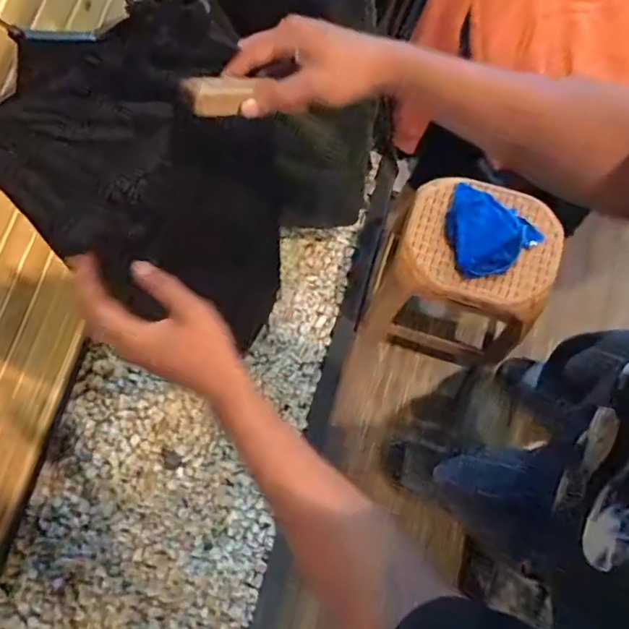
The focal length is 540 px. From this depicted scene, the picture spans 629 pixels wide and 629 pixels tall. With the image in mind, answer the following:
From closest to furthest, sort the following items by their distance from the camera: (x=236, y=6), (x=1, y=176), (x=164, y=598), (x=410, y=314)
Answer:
(x=1, y=176), (x=236, y=6), (x=164, y=598), (x=410, y=314)

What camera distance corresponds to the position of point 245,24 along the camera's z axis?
730 millimetres

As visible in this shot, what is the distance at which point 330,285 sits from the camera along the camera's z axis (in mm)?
1470

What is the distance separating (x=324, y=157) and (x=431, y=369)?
2.253ft

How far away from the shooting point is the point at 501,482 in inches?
31.41

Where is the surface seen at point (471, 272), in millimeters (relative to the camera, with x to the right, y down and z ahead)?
(312, -84, 1069)

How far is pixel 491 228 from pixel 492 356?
1.569 ft

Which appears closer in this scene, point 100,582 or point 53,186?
point 53,186

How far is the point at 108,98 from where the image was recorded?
0.416m

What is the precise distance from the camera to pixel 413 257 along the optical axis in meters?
1.089

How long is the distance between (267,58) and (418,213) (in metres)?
0.689

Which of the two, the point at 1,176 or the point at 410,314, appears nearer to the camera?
the point at 1,176

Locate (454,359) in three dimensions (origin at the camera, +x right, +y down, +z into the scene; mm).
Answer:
(382, 123, 1467)

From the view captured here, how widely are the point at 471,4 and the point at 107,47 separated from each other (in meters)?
1.042

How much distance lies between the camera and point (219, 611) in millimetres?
1303

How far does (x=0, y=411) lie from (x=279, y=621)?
847mm

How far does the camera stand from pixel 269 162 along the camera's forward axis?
1057mm

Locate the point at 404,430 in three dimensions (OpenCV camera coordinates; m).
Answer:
(0.243, 0.313, 1.448)

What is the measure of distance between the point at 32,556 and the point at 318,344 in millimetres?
881

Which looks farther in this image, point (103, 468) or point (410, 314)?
point (410, 314)

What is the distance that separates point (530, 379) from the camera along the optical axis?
1424mm

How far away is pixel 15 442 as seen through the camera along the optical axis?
113.6cm

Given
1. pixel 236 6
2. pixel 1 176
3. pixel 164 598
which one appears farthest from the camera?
pixel 164 598
